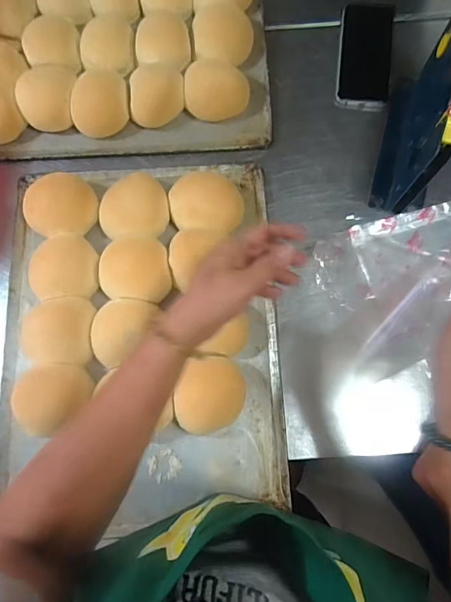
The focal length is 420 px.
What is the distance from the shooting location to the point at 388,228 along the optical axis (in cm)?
53.9

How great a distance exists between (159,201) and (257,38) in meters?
0.31

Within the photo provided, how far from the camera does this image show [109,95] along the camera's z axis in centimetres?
55.6

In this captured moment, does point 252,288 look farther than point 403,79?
No

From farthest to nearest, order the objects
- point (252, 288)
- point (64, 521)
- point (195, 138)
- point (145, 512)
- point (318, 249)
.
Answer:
point (195, 138) → point (318, 249) → point (145, 512) → point (252, 288) → point (64, 521)

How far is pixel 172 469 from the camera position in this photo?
472 millimetres

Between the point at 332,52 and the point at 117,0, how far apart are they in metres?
0.33

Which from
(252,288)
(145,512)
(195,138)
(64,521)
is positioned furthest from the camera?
(195,138)

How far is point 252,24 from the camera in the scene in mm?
625

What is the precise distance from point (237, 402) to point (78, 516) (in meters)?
0.21

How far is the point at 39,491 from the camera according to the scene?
0.28m

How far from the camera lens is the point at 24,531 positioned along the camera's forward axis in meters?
0.27

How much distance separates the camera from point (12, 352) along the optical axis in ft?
1.67

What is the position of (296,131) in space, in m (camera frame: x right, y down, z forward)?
(0.102, -0.243, 0.595)

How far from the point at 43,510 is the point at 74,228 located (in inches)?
13.29

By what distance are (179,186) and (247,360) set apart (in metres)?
0.23

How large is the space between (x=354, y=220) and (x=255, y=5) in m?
0.38

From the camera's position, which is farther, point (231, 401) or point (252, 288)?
point (231, 401)

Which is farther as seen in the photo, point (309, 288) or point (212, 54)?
point (212, 54)

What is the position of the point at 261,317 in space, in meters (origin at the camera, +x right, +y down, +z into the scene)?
(0.045, 0.020, 0.514)

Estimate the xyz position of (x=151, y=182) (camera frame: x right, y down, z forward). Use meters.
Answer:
(-0.094, -0.151, 0.525)

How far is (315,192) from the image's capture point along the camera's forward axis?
1.866ft

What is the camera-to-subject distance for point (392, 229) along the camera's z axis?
0.54m
